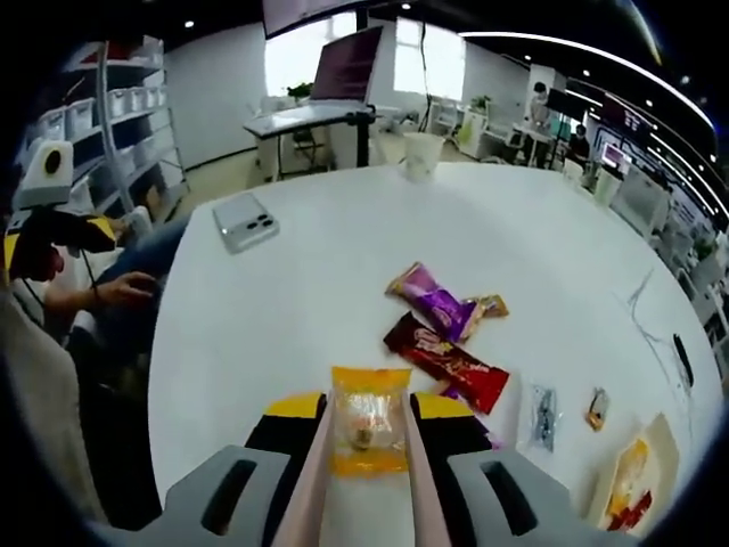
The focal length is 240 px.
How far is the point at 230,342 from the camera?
175 millimetres

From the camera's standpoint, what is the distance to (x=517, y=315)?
7.76 inches

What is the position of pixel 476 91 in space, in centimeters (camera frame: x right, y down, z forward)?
(228.0, -401.7, 351.0)

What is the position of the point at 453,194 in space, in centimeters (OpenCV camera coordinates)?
(14.4, -14.8, 37.0)

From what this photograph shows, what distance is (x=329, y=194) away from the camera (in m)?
0.355

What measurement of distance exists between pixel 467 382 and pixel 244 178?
10.181 feet

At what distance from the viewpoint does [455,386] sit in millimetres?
146

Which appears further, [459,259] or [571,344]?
[459,259]

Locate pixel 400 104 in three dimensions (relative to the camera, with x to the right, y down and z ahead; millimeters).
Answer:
(599, -3345, 3606)

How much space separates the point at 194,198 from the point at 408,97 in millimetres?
4000

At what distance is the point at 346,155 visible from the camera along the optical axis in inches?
84.92

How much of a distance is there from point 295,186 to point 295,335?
29.7 centimetres

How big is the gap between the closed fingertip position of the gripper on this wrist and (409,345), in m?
0.042

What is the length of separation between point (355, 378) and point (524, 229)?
0.330m

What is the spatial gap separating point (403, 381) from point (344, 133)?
95.52 inches

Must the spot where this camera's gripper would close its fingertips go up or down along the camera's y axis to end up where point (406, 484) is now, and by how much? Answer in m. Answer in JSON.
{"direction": "down", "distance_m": 0.068}

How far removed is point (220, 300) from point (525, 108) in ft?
20.484

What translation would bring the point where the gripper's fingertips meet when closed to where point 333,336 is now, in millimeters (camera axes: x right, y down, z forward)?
(-39, -13, 56)

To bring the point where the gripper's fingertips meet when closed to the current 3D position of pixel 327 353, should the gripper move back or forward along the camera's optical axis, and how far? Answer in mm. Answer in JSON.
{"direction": "forward", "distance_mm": 45}

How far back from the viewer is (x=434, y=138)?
35.9 centimetres

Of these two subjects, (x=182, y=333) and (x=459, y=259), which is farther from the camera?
(x=459, y=259)

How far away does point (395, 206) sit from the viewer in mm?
328

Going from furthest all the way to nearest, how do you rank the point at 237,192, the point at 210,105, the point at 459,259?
the point at 210,105
the point at 237,192
the point at 459,259

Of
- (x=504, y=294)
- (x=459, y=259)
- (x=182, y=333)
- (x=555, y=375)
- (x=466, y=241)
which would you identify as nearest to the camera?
(x=555, y=375)

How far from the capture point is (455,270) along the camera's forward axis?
0.779 feet

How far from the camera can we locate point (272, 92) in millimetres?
2725

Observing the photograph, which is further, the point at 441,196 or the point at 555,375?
the point at 441,196
